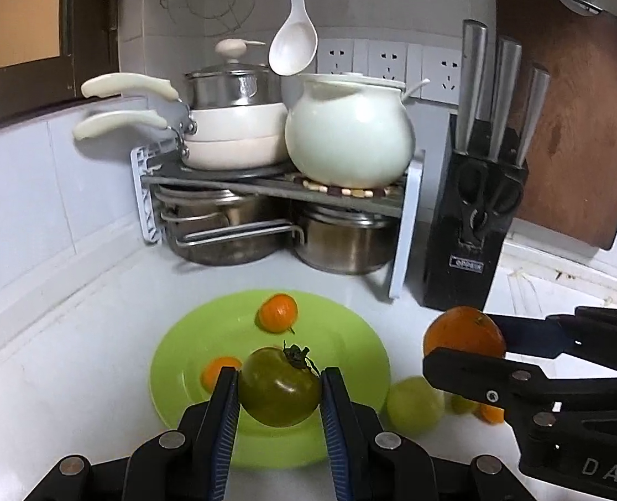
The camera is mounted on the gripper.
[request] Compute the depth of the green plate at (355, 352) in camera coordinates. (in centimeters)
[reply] 31.4
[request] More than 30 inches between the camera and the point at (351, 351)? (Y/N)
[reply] N
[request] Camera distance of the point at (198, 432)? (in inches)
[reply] 3.1
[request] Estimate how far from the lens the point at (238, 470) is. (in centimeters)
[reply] 21.0
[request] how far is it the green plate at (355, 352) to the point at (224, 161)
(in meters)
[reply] 0.282
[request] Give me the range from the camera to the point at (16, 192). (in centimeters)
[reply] 29.7
